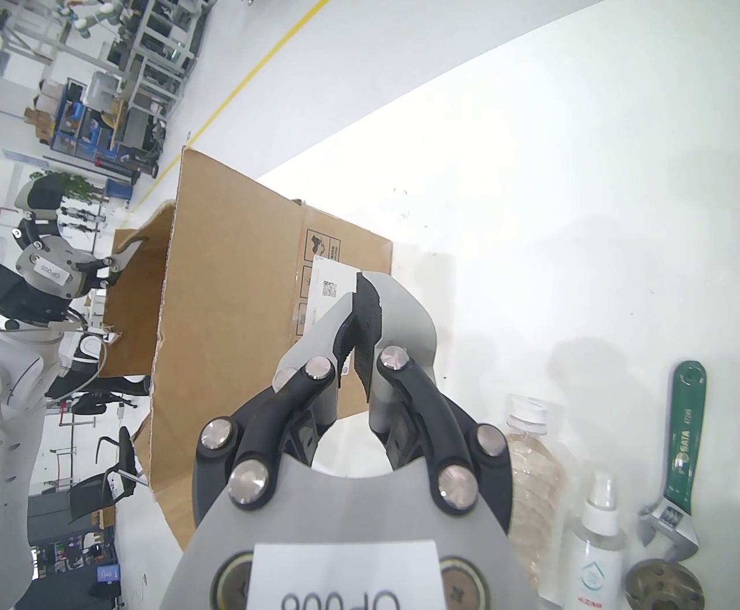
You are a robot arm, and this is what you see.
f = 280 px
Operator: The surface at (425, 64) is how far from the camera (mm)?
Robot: 1148mm
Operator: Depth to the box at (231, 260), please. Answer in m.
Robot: 0.210m
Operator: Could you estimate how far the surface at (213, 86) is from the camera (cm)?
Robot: 305.8cm
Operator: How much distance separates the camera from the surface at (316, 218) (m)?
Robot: 0.283m
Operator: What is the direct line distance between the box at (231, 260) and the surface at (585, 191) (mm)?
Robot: 322mm
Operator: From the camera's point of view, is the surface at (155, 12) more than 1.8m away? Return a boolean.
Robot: true
